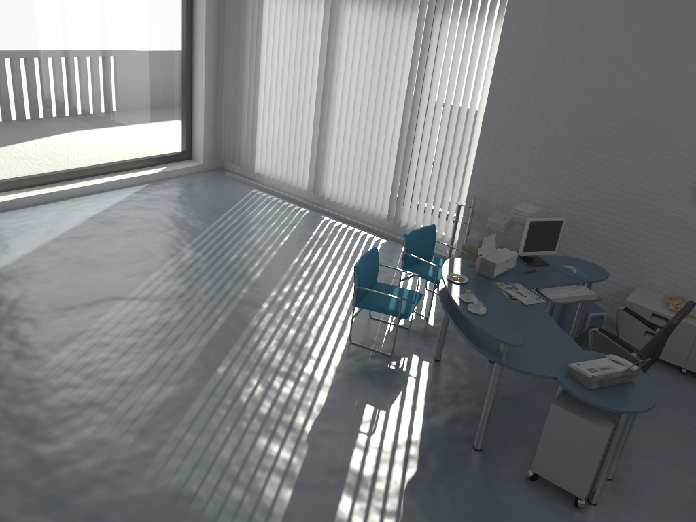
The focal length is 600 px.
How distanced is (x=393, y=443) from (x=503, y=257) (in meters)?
1.76

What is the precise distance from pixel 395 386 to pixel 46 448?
2407 millimetres

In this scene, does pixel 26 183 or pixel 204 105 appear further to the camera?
pixel 204 105

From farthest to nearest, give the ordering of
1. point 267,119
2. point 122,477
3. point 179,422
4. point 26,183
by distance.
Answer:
point 267,119 > point 26,183 > point 179,422 > point 122,477

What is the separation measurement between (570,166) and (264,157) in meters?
4.30

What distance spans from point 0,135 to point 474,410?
236 inches

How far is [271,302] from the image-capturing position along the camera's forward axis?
561cm

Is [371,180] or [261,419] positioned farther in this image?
[371,180]

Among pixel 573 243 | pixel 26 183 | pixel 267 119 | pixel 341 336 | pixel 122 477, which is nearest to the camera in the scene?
pixel 122 477

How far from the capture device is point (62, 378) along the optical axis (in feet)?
14.0

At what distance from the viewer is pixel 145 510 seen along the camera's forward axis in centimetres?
332

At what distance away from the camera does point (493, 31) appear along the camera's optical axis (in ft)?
21.5

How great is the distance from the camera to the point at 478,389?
4721 mm

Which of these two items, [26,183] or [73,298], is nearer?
[73,298]

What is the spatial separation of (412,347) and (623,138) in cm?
272

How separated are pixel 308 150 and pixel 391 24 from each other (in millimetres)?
1966

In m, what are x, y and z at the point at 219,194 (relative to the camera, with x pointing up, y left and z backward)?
(0.90, 1.73, -8.14)

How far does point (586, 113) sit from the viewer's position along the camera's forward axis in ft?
18.5

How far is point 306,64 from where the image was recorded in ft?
24.7

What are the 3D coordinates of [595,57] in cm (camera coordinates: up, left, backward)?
(185, -224, -547)

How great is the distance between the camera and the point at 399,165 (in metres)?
7.20

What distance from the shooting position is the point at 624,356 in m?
4.63

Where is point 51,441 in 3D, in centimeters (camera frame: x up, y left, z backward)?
(-111, 182, -371)
